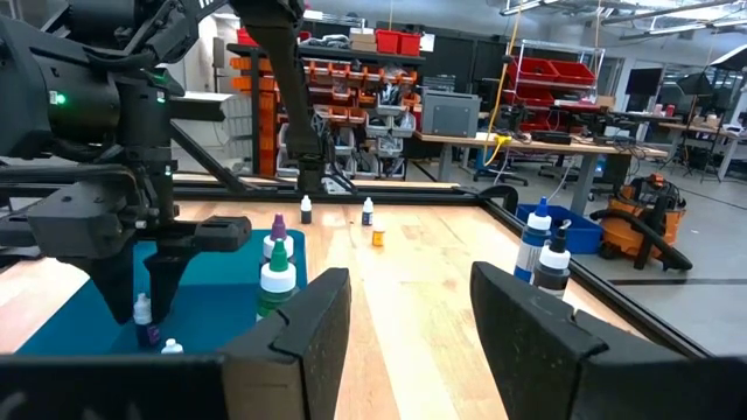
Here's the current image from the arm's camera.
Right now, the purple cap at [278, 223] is 254 millimeters from the gripper tips.
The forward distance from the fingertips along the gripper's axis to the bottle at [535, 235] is 348 millimeters.
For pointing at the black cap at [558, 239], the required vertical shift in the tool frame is down.
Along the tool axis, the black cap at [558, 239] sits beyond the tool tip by 253 millimeters.
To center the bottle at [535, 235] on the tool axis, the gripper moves 196 millimeters to the right and 143 millimeters down.
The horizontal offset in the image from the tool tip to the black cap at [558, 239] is 176 millimeters to the right.
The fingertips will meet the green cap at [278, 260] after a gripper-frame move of 86 millimeters to the left, 84 millimeters down and 168 millimeters forward.
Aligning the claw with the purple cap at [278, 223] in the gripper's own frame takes 98 millimeters to the left and 75 millimeters down.
